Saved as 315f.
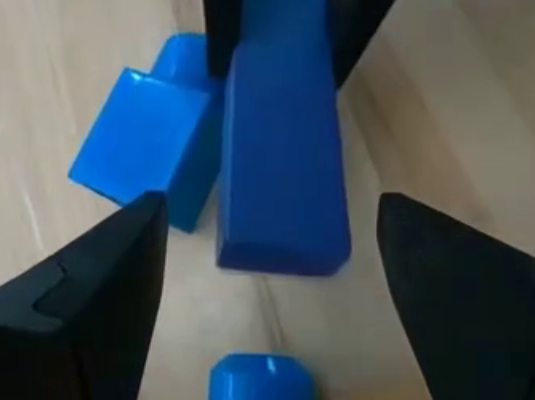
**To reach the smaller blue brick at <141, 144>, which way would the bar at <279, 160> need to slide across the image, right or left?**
Left.

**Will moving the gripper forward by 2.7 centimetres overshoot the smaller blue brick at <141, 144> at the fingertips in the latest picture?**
Nope.

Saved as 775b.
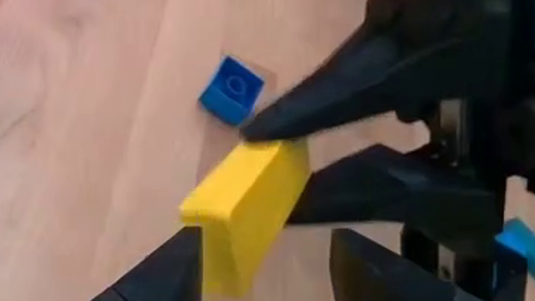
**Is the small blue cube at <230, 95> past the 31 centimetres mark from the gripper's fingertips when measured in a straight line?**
Nope.

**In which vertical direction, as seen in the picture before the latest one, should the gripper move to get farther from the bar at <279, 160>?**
Down.

